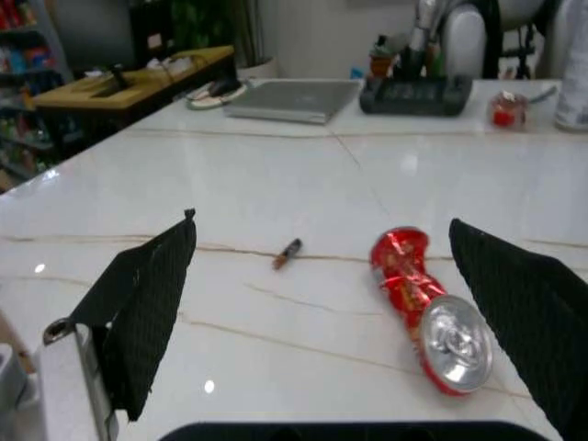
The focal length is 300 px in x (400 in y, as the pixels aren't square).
(1) Ranking the can at pixel (x=428, y=308) and the small dark scrap at pixel (x=287, y=254) by distance from the camera, which comes out farther?
Solution: The small dark scrap
(2) Ranking pixel (x=318, y=342) and pixel (x=303, y=164) by distance from the camera, which comes out farther?
Solution: Pixel (x=303, y=164)
(3) Ranking pixel (x=190, y=65) and pixel (x=27, y=276) by distance from the camera, which comes out farther?
Solution: Pixel (x=190, y=65)
(4) Ranking pixel (x=89, y=53) and pixel (x=247, y=96) by distance from the camera, which comes out farther?
Solution: Pixel (x=89, y=53)
(5) Give me the depth of pixel (x=226, y=34). Report lengths in centimeters.
Solution: About 266.4 centimeters
(6) dist the small dark scrap at pixel (x=287, y=254) to the can at pixel (x=428, y=308)? Report lengths in centimeters.
Solution: About 17.3 centimeters
